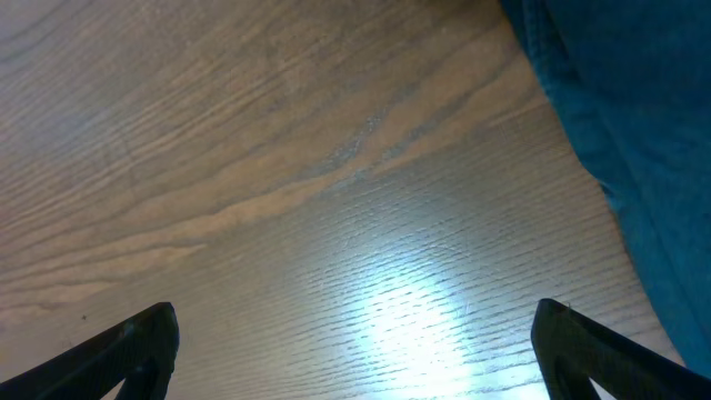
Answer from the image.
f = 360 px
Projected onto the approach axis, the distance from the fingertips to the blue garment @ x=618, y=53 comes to 114 millimetres.
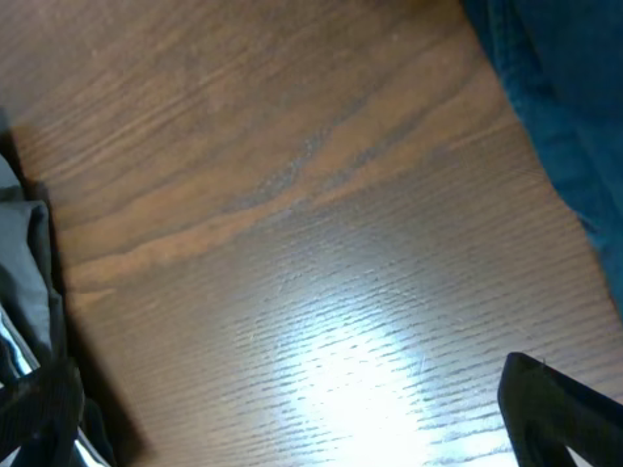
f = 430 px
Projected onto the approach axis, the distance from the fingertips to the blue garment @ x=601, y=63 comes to 113 millimetres.
